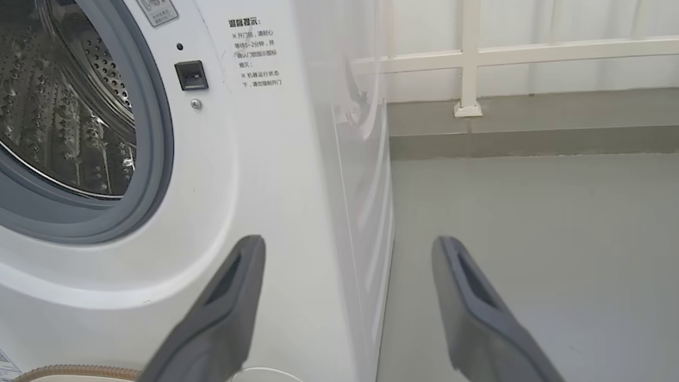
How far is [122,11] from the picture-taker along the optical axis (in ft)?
0.956

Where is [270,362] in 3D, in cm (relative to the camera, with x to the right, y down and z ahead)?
(-7.2, 17.9, 44.8)

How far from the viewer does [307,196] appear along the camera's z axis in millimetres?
321

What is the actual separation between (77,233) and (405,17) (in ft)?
2.649

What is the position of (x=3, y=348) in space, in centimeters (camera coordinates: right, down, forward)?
(-45.4, 21.4, 55.8)

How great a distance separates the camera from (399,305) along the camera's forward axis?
66.4cm

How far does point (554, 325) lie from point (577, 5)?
2.259 feet

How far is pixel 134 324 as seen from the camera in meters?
0.463

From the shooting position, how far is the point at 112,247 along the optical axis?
1.417 ft

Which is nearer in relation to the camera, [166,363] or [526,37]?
[166,363]

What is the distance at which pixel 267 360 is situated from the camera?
0.448 metres

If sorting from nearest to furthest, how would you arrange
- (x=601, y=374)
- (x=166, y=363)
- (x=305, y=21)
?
(x=166, y=363), (x=305, y=21), (x=601, y=374)

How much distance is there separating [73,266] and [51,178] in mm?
105

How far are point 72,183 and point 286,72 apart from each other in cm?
35.2

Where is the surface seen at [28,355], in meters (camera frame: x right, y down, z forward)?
(-0.413, 0.219, 0.550)

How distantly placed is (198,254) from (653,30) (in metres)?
1.021

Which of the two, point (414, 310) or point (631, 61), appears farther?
point (631, 61)

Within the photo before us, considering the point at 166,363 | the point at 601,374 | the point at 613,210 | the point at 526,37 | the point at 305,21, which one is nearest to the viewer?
the point at 166,363

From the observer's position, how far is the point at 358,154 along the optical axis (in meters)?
0.435

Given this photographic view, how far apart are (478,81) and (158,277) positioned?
2.976ft

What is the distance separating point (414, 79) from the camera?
3.454 feet

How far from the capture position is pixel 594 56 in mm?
916
